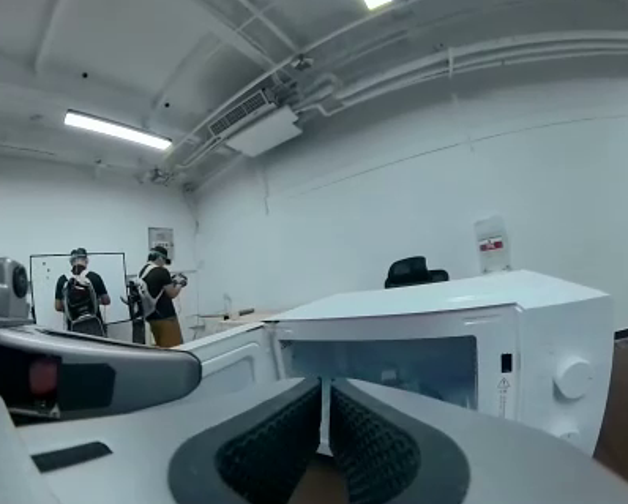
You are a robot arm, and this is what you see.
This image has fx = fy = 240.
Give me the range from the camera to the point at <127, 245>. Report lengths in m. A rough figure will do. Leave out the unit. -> 3.2
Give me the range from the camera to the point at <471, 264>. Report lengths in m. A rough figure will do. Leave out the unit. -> 1.9
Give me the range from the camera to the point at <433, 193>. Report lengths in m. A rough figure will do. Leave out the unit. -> 2.1
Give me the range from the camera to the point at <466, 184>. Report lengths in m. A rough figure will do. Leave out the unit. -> 2.0
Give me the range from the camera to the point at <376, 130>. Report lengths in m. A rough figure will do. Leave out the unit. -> 2.5
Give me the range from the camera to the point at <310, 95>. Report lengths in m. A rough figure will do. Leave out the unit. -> 2.3
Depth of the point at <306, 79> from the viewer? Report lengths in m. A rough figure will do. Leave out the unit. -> 2.3
